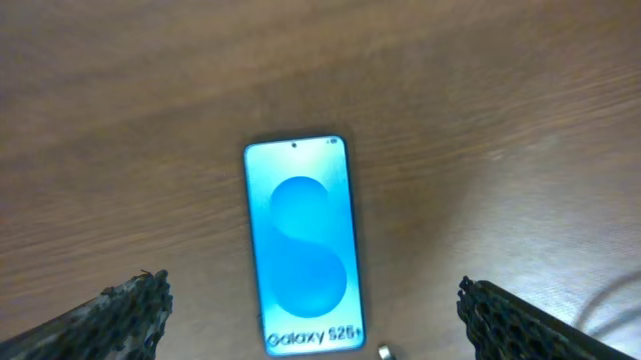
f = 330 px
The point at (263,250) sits 23.5 cm from the camera.
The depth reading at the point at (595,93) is 24.7 cm.
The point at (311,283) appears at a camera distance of 23.6 cm.
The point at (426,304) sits 24.7 cm from the camera.
